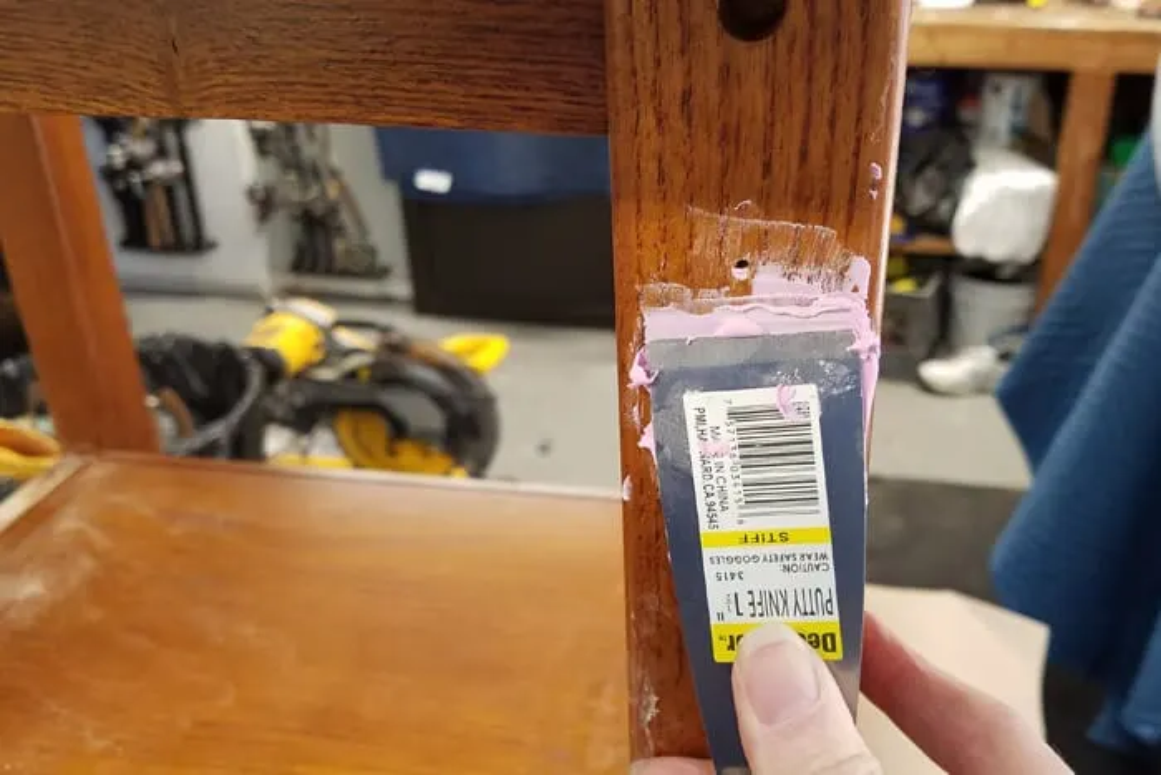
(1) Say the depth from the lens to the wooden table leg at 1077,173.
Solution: 4.647 m.
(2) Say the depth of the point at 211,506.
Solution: 2.746 m.
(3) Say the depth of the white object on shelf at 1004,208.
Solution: 4.692 m.
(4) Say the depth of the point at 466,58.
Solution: 2.100 m.
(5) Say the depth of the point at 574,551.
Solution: 2.689 m.
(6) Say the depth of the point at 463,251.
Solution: 5.294 m.
